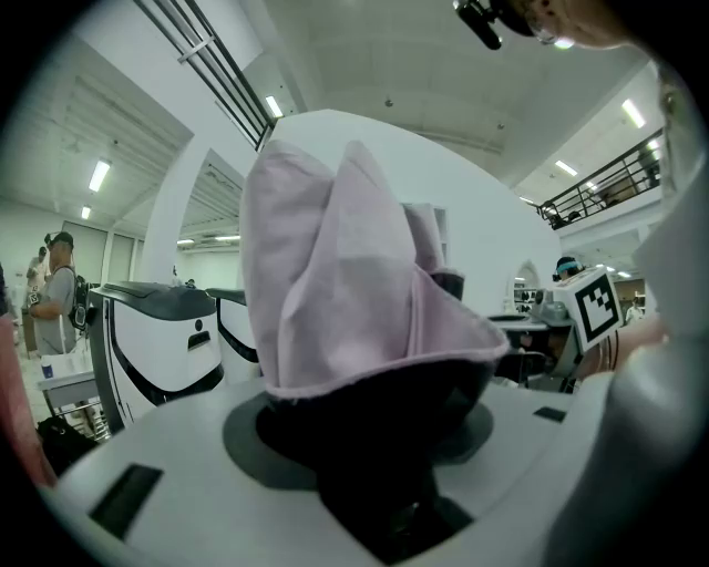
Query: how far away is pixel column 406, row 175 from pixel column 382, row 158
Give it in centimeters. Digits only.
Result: 32.0
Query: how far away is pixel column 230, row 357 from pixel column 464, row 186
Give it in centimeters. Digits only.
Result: 252.7
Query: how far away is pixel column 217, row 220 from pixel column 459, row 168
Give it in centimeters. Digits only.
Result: 432.8
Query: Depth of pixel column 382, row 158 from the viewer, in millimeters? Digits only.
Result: 1486
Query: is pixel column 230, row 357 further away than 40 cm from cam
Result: yes
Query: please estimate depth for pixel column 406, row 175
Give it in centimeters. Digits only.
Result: 144.4
